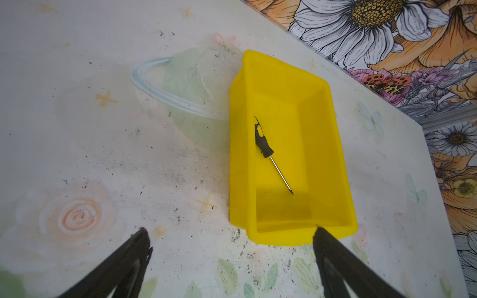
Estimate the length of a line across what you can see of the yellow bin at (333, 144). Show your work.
True size ~ 25.9 cm
Opposite edges: (293, 66), (293, 246)
Apparent size = 246 - 66 = 180 px
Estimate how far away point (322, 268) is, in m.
0.09
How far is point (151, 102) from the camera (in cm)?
24.8
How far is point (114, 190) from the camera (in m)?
0.20
